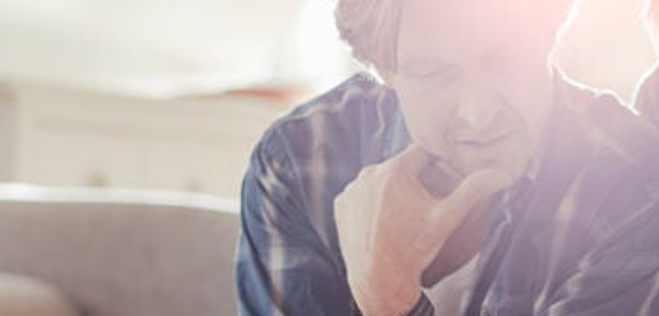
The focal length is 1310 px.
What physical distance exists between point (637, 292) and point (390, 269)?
8.2 inches

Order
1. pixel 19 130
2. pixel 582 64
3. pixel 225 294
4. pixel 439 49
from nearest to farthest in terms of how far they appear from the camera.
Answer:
pixel 439 49
pixel 225 294
pixel 19 130
pixel 582 64

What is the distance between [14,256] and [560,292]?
46.7 inches

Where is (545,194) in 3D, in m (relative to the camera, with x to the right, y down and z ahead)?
(0.18, 0.03, 1.10)

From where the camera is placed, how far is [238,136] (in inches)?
129

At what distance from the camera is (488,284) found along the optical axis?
112 cm

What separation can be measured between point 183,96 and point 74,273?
4.17 ft

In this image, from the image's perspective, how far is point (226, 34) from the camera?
364 centimetres

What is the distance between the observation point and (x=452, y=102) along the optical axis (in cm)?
103

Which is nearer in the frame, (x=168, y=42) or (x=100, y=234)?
(x=100, y=234)

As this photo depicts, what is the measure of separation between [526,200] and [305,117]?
0.70 ft

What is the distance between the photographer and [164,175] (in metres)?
3.08

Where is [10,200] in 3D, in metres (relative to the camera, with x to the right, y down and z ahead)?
(-0.48, 0.07, 2.06)

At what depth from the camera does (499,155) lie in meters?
1.04

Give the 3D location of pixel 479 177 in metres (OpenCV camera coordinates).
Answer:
(0.12, 0.02, 1.02)

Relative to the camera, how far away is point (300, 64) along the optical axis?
148 inches

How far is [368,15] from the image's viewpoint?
1055 millimetres

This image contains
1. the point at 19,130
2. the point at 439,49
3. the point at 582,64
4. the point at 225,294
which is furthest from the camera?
the point at 582,64

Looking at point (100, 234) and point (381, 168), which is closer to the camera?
point (381, 168)

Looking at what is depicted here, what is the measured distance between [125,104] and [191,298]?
1.10 m

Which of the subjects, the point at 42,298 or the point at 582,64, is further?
the point at 582,64

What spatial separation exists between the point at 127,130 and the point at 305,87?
79 centimetres

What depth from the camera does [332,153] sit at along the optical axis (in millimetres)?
1159
